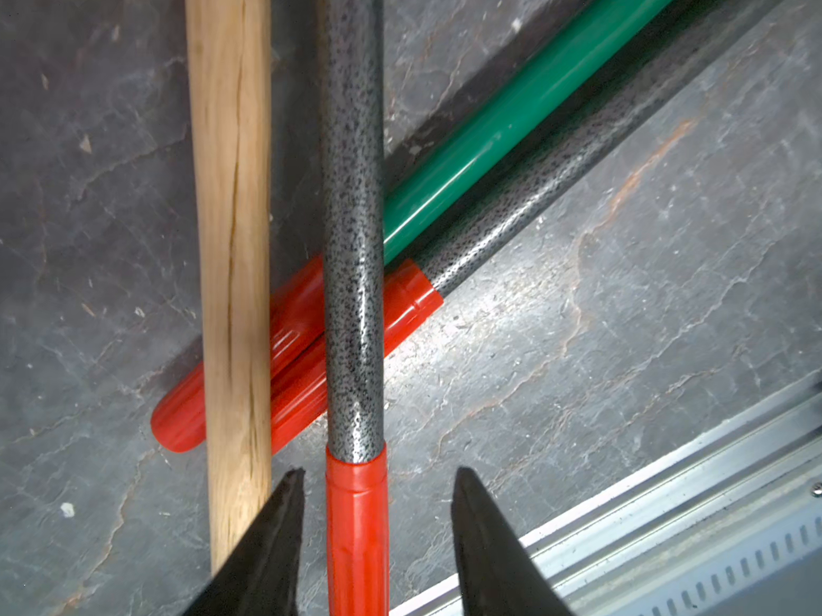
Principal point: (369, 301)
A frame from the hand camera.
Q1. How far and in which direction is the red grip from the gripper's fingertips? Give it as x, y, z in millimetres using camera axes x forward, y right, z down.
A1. [40, -7, 35]

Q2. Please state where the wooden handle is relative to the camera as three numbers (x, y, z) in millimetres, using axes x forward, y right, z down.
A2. [119, -48, -28]

